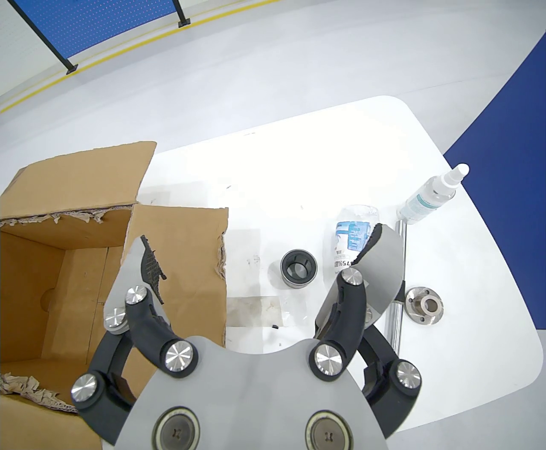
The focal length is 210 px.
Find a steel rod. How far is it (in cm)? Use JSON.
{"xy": [393, 324], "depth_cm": 30.0}
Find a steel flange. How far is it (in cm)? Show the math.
Position in the image: (422, 307)
Opposite edges: (404, 306), (442, 306)
Apparent size = 442 - 404 = 38 px
Real size ~ 5.3 cm
Depth = focal length * real size / apparent size = 210 * 5.3 / 38 = 29.3 cm
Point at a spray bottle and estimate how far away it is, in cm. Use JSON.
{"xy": [429, 199], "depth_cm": 28.6}
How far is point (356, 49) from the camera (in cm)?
153.0
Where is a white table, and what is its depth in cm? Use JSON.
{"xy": [470, 278], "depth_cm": 31.3}
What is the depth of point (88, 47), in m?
2.028
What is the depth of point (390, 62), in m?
1.434
